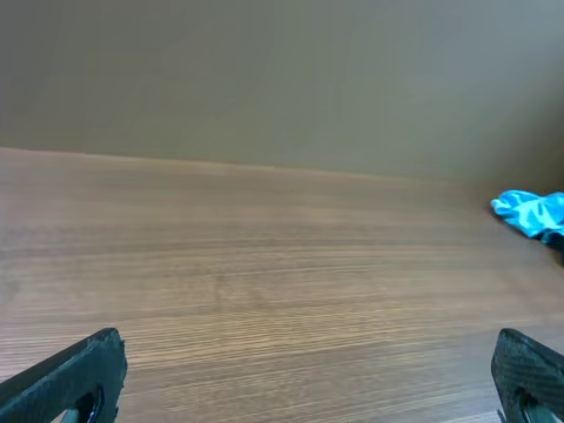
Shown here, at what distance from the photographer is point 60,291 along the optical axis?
1.101ft

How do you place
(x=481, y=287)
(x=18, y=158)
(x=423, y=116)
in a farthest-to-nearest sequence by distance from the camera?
1. (x=423, y=116)
2. (x=18, y=158)
3. (x=481, y=287)

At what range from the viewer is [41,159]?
53.4 cm

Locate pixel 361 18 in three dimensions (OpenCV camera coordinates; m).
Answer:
(0.119, -0.289, 0.561)

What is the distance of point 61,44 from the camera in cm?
50.0

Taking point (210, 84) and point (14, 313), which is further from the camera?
point (210, 84)

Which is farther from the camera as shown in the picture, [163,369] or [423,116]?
[423,116]

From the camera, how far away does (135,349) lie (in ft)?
0.978

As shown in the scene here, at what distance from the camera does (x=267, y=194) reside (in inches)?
22.20

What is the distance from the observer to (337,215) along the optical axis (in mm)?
544

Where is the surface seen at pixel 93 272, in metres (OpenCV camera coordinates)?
(-0.172, 0.056, 0.363)

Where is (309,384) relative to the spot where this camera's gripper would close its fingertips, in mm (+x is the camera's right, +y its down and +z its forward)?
(15, 101, 199)

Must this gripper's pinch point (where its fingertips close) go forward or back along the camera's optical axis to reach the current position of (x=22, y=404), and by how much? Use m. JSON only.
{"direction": "back", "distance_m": 0.029}

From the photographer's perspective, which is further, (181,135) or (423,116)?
(423,116)

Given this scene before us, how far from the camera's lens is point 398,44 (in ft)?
1.947

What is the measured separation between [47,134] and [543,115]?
886 millimetres

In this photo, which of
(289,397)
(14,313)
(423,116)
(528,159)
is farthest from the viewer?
(528,159)

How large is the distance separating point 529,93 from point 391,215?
16.13 inches

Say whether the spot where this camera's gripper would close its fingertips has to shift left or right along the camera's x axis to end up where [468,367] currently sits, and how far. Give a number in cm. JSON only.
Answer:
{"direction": "right", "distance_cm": 16.4}

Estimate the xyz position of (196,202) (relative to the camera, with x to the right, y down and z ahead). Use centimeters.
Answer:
(-11.0, -1.1, 50.7)

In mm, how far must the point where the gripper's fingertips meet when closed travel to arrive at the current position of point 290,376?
224

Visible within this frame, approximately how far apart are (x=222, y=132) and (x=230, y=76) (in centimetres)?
8.6

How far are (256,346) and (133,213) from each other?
0.769 feet

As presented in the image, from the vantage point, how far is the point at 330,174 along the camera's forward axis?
2.203 feet

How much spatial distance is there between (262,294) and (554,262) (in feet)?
1.502

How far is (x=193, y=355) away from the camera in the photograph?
302 mm

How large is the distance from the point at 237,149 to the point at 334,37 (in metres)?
0.229
